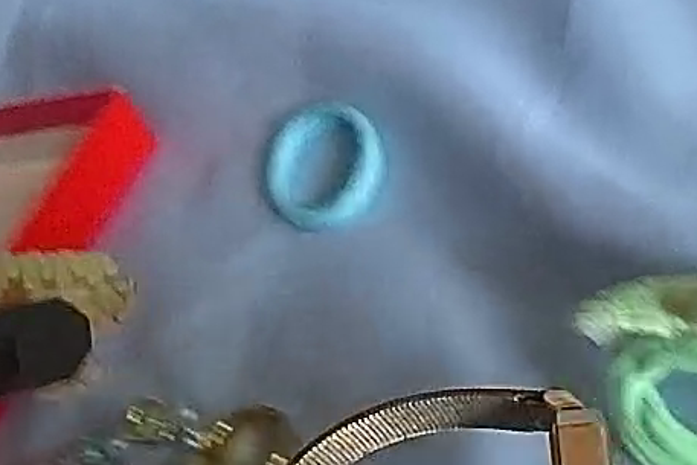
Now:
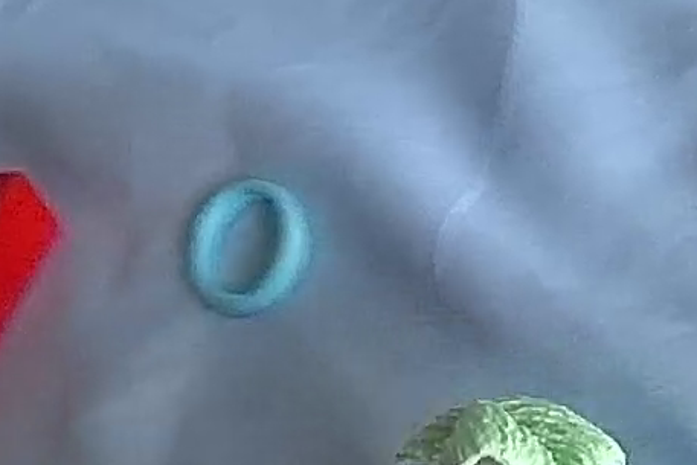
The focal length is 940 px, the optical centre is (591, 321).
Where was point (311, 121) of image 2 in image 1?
[385, 50]
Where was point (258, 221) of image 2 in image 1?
[334, 143]
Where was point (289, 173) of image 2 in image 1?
[363, 98]
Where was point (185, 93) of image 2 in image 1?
[257, 31]
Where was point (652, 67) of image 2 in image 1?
out of view
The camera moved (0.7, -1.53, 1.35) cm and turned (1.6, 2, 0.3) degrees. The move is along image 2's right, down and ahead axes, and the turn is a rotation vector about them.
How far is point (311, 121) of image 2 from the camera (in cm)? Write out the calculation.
Same point in image 1: (385, 50)
Lens distortion: too large to triangulate
Estimated depth ≈ 23.1 cm
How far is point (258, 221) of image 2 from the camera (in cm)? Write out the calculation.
Same point in image 1: (334, 143)
Lens distortion: too large to triangulate
Estimated depth ≈ 22.6 cm
